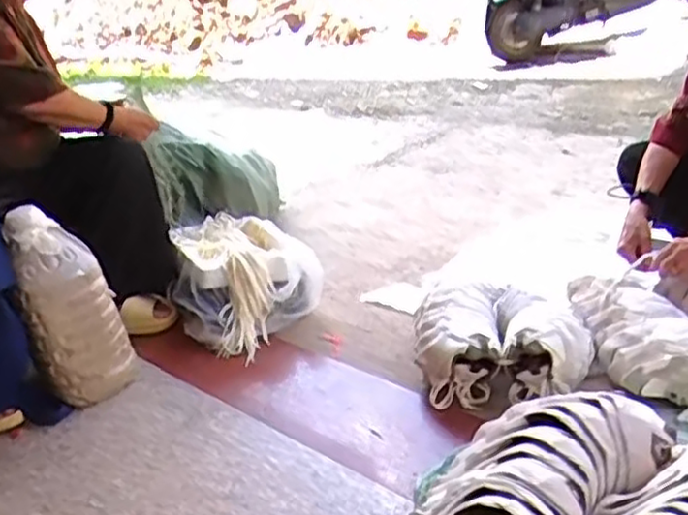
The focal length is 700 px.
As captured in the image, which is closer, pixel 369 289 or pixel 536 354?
pixel 536 354

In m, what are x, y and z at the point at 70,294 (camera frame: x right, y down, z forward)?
(-0.540, 0.074, 1.387)

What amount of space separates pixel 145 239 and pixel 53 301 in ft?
1.47

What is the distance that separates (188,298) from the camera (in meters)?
1.64

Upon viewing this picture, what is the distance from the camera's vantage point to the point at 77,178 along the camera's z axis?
1.68 meters

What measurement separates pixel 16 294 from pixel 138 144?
0.53m

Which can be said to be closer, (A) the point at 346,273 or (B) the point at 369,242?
(A) the point at 346,273

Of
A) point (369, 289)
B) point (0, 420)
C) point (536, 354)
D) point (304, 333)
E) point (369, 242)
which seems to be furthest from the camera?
point (369, 242)

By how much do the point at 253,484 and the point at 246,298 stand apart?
52.6cm

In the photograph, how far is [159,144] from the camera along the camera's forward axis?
1840mm

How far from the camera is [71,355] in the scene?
143.8cm

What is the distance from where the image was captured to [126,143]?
164.6 centimetres

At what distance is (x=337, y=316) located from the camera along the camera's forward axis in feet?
5.92

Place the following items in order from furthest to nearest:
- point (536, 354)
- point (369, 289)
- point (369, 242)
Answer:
point (369, 242)
point (369, 289)
point (536, 354)

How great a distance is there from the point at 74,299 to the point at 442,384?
2.434 ft

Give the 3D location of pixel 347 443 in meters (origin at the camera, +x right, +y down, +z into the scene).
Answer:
(0.006, 0.341, 1.285)

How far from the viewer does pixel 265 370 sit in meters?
1.62

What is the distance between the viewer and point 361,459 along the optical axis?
124.3cm

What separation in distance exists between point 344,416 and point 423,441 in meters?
0.17

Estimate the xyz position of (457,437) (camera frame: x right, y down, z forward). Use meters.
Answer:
(0.209, 0.331, 1.294)

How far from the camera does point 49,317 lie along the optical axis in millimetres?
1380

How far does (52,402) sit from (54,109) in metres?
0.63

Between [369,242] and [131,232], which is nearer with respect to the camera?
[131,232]
